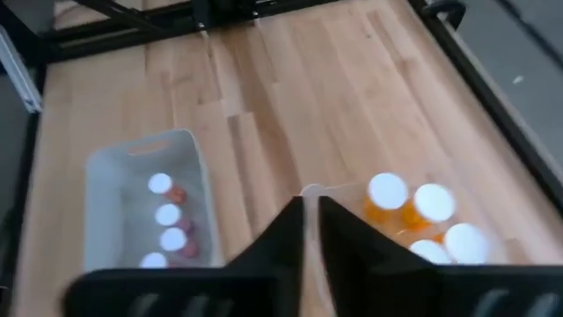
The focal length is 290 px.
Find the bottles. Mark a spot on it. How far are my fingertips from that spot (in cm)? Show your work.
Where the fingertips would meet: pixel (316, 206), depth ≈ 10.9 cm
Bottles: pixel (386, 190), depth ≈ 33.6 cm
Ahead = object depth - fingertip depth = 33.6 - 10.9 = 22.7 cm
Right of the fingertips ≈ 10.5 cm
Down from the fingertips ≈ 2.1 cm
Distance = √(ahead² + right² + down²) = √(22.7² + 10.5² + 2.1²) = 25.1 cm
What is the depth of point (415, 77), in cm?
49.5
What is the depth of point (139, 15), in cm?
51.7
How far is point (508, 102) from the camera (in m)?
0.45
